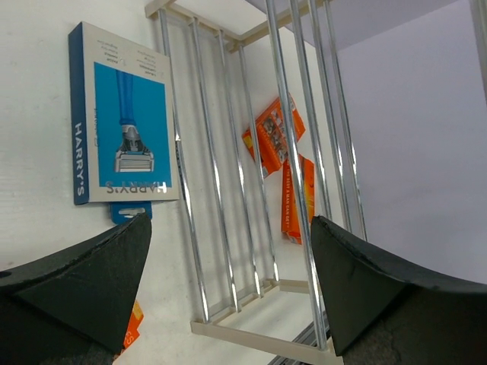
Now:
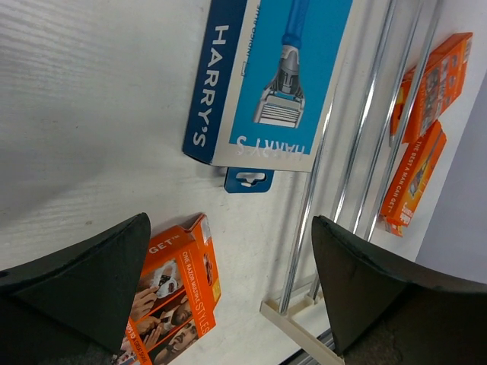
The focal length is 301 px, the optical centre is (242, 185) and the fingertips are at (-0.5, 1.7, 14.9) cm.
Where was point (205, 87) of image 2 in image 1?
[77, 159]
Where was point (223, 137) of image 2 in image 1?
[93, 183]
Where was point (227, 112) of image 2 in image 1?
[92, 167]
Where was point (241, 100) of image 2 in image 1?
[100, 160]
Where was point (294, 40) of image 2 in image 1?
[129, 121]
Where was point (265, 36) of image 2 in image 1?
[106, 123]
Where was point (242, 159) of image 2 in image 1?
[114, 195]
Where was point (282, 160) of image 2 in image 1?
[149, 192]
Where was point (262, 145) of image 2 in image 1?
[128, 185]
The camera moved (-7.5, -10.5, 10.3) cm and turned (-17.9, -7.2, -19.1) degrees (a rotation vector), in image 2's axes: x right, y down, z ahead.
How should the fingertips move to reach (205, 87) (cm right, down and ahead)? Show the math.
In image 1: (77, 159)
Lens distortion: small
With the camera's turn undone = (77, 159) rotated by (17.9, 7.2, 19.1) degrees = (142, 13)
Disparity in y = 13 - 87 = -74 px
Pixels from centre = 13 - 185 = -172 px
Depth = (focal length × move down - pixels from centre × move ahead) / disparity = (301 × (-10.5) - (-172) × 10.3) / (-74) = (-3160.5 - (-1771.6)) / (-74) = -1388.9 / (-74) = 18.8 cm
Right of the camera = (x - centre x) × depth / focal length = (205 - 242) × 18.8 / 301 = -2.3 cm
Down from the camera = (y - centre y) × depth / focal length = (87 - 185) × 18.8 / 301 = -6.1 cm
From the fingertips = (right, down, depth) - fingertips = (-2.3, -6.1, 18.8) - (-0.5, 1.7, 14.9) = (-1.8, -7.8, 3.9) cm
Between the fingers? no
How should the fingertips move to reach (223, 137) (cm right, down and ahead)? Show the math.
In image 1: (93, 183)
Lens distortion: small
With the camera's turn undone = (93, 183) rotated by (17.9, 7.2, 19.1) degrees = (153, 45)
Disparity in y = 45 - 137 = -92 px
Pixels from centre = 45 - 185 = -140 px
Depth = (focal length × move down - pixels from centre × move ahead) / disparity = (301 × (-10.5) - (-140) × 10.3) / (-92) = (-3160.5 - (-1442)) / (-92) = -1718.5 / (-92) = 18.7 cm
Right of the camera = (x - centre x) × depth / focal length = (223 - 242) × 18.7 / 301 = -1.2 cm
Down from the camera = (y - centre y) × depth / focal length = (137 - 185) × 18.7 / 301 = -3.0 cm
From the fingertips = (right, down, depth) - fingertips = (-1.2, -3.0, 18.7) - (-0.5, 1.7, 14.9) = (-0.7, -4.7, 3.8) cm
Between the fingers? no
